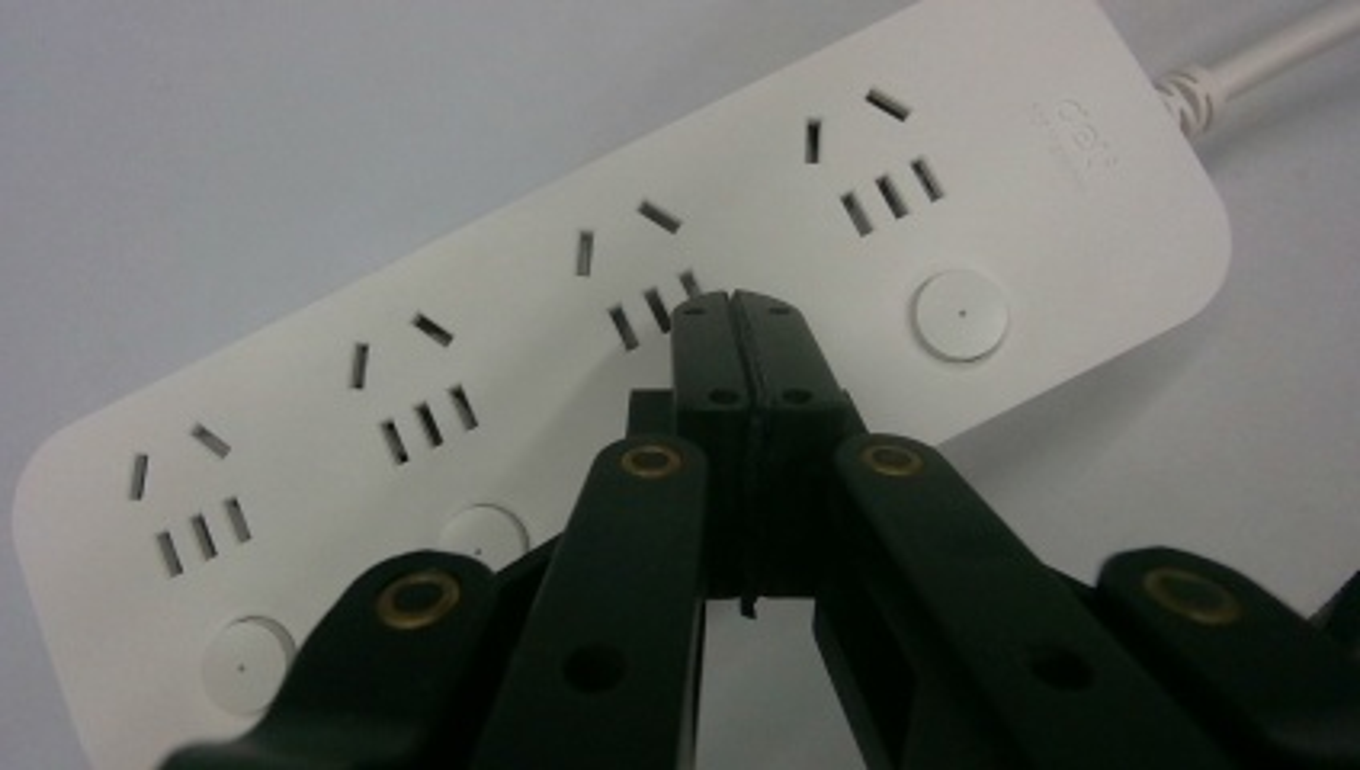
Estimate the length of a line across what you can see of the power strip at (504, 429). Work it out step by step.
Physical size: about 20.4 cm
Edge pixels: (52, 650), (1162, 109)
Size in pixels = sqrt((1162 - 52)^2 + (650 - 109)^2) = 1235 px
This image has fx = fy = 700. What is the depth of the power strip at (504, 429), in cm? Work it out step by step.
Distance = focal length * physical size / size in pixels = 700 * 20.4 / 1235 = 11.6 cm
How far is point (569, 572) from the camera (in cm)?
6.0
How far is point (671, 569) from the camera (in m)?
0.061
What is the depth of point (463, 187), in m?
0.154
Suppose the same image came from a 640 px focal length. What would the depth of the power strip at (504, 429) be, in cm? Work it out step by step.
Distance = focal length * physical size / size in pixels = 640 * 20.4 / 1235 = 10.6 cm
